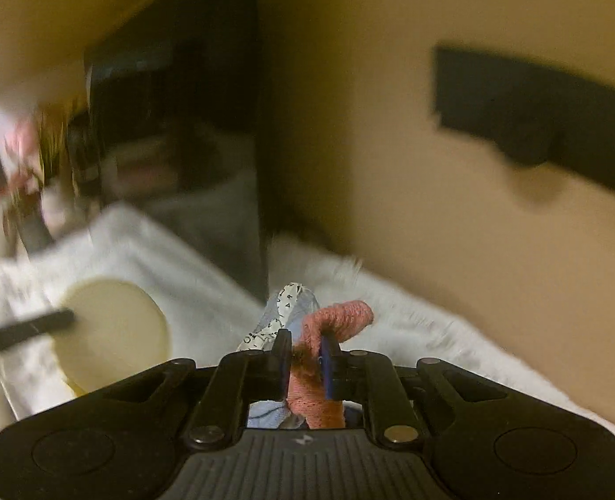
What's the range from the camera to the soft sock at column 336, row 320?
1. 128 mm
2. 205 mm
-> 1
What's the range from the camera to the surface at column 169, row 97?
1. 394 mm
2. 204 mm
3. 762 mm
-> 1
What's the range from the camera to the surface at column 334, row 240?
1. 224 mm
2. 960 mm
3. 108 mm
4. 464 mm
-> 4
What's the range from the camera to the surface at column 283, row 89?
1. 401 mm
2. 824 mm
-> 1
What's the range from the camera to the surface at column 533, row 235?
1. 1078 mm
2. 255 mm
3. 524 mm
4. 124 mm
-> 2
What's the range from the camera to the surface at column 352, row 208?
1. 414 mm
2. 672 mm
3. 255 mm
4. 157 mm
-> 1
